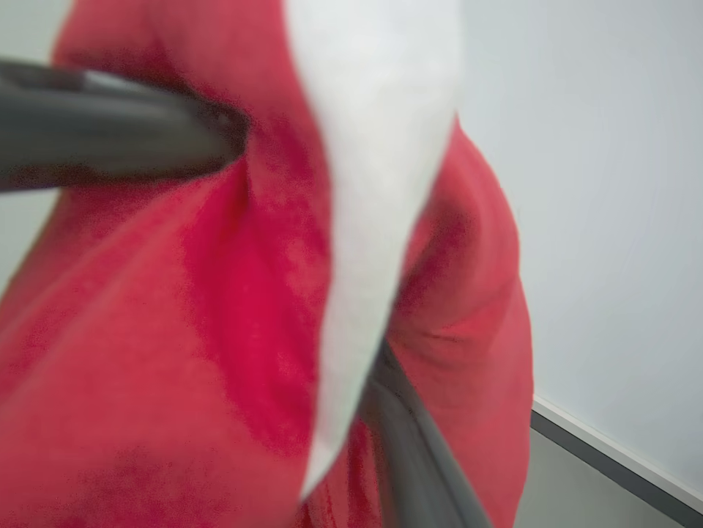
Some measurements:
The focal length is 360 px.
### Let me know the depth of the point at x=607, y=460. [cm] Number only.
60.9

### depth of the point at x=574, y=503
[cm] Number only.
54.2

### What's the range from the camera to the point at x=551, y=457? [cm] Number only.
60.6

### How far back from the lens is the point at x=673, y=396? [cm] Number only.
55.8

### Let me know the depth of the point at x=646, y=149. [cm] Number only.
49.5

